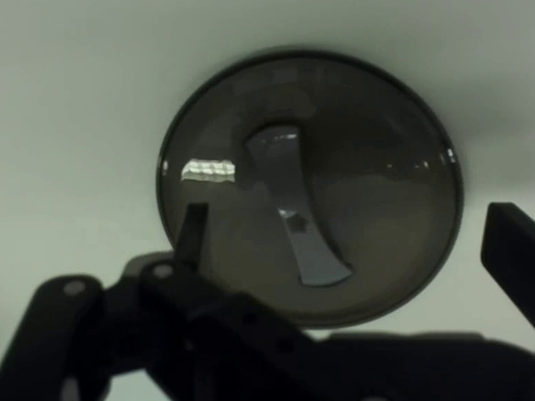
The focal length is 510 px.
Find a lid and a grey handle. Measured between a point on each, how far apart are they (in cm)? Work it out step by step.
Lid: pixel (308, 147), depth ≈ 18.1 cm
Grey handle: pixel (274, 145), depth ≈ 18.1 cm
Offset across the image ≈ 1.2 cm
Depth offset = 18.1 − 18.1 = 0.0 cm
Straight-line distance = √(offset across the image² + depth offset²) = √(1.2² + 0.0²) = 1.2 cm
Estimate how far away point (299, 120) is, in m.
0.179
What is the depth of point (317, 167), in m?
0.183
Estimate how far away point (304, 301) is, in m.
0.205
